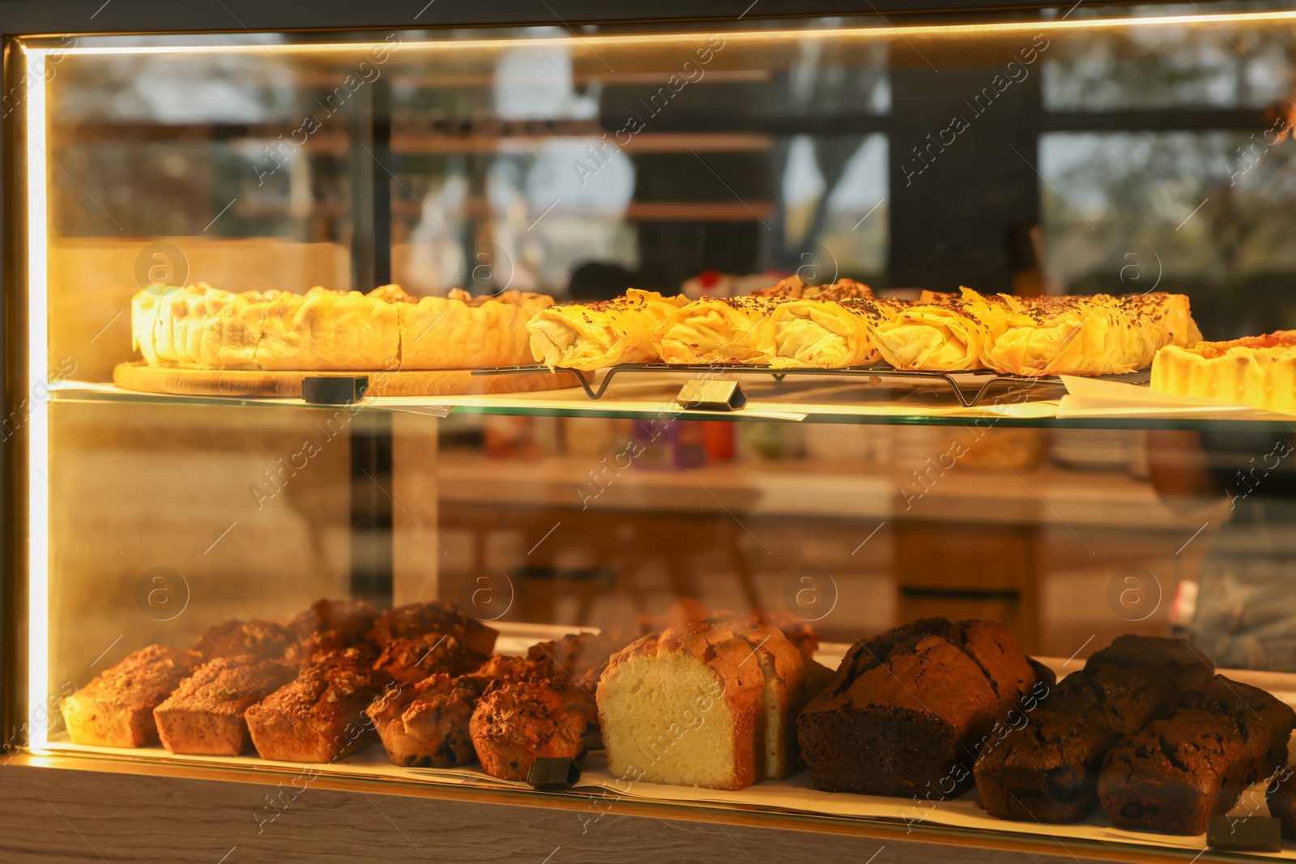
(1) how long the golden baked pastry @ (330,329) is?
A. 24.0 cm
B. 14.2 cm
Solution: A.
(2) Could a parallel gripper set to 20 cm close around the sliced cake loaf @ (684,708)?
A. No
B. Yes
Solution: B.
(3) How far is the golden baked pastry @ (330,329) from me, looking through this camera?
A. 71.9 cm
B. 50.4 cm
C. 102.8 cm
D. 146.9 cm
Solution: C.
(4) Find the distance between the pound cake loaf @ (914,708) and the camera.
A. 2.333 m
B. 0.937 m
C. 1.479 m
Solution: B.
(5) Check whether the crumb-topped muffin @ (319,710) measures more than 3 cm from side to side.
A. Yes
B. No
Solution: A.
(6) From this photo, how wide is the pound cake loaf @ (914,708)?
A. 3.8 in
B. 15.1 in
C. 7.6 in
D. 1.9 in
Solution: A.
